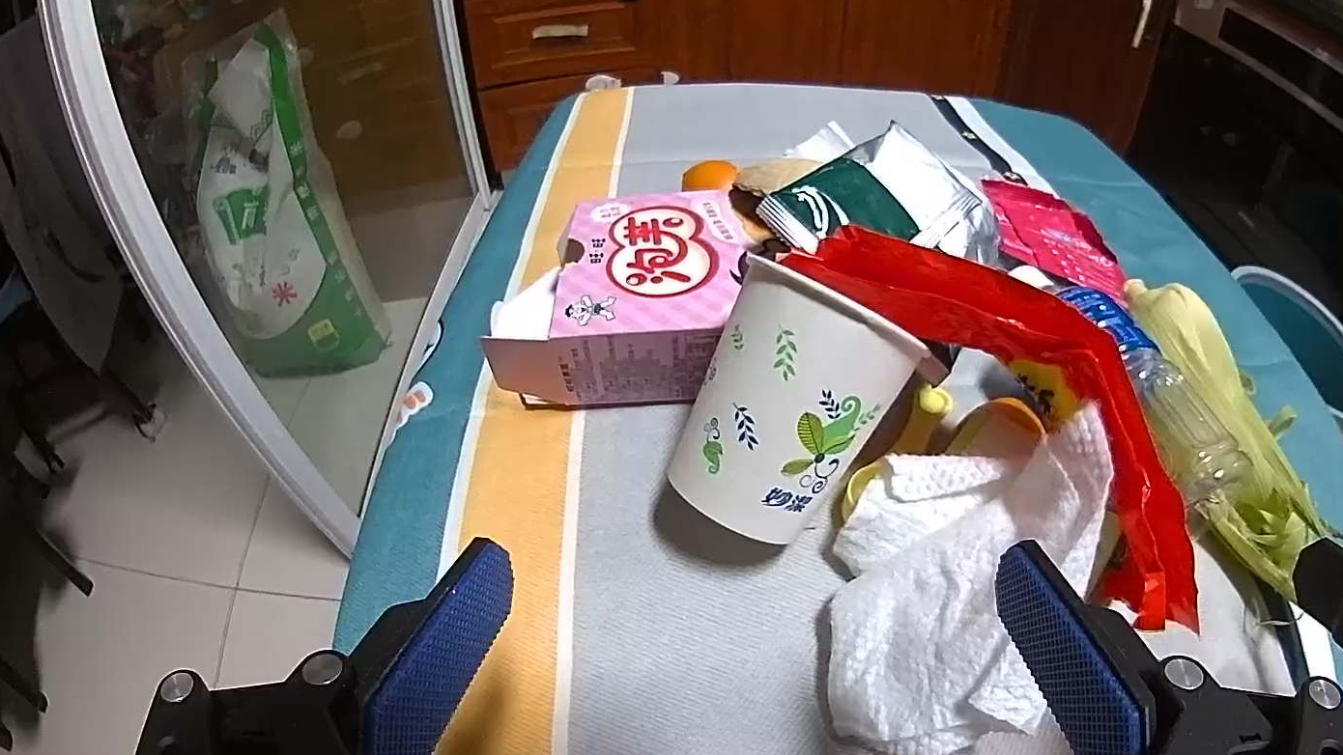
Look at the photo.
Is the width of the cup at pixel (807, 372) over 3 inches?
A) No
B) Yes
A
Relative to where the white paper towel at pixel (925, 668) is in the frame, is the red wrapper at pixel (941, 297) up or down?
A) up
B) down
A
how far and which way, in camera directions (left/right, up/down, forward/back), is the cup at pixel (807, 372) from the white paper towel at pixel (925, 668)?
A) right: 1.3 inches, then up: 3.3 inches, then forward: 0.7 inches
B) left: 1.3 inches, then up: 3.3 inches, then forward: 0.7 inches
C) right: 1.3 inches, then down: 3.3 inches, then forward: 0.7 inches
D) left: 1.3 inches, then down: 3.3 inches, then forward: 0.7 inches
B
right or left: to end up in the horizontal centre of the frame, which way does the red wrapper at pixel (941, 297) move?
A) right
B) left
B
